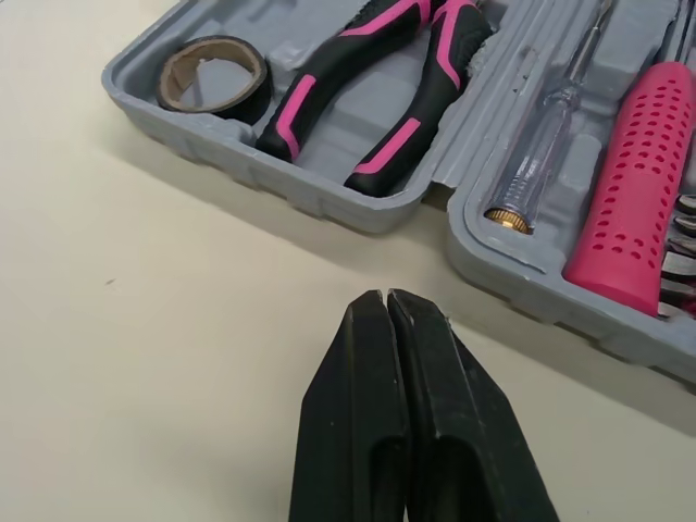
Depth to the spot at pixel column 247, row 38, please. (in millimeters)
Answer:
Roughly 171 mm
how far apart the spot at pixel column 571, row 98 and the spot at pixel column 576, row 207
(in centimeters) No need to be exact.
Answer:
Roughly 4 cm
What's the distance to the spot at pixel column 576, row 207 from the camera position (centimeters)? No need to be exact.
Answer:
Roughly 13 cm
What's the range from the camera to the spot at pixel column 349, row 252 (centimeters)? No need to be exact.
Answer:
Roughly 13 cm
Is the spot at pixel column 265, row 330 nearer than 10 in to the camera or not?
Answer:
Yes
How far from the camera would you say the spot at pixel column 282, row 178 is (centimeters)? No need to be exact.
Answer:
Roughly 13 cm
